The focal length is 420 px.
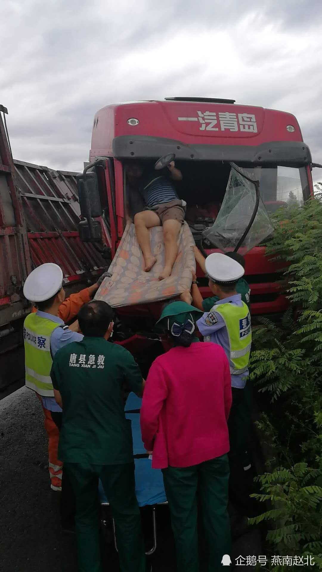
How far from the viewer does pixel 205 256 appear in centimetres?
462

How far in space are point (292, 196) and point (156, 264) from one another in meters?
2.06

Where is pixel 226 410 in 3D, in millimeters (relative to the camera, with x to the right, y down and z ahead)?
(410, 780, 2613)

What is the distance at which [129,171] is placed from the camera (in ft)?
15.7

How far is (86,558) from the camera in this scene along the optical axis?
250 cm

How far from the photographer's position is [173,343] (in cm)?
237

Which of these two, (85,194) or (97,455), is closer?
(97,455)

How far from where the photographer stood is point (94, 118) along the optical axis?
6.23m

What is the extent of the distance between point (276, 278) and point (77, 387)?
120 inches

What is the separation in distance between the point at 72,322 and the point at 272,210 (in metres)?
2.74

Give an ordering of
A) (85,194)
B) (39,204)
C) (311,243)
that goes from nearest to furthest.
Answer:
(311,243), (85,194), (39,204)

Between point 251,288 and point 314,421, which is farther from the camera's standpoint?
point 251,288

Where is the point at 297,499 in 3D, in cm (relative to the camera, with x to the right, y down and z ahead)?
(79, 124, 242)

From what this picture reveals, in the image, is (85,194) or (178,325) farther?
(85,194)

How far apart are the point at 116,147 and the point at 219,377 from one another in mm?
3125

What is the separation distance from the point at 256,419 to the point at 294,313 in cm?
127

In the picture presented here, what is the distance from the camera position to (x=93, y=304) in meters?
2.52

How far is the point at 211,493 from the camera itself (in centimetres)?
242

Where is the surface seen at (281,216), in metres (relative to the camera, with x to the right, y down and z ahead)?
(1.38, -0.80, 4.77)

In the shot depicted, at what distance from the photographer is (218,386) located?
94.0 inches

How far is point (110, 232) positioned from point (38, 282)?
2.10 metres

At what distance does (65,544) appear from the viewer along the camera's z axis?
9.96ft

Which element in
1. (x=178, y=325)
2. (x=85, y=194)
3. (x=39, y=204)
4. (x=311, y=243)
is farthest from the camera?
(x=39, y=204)
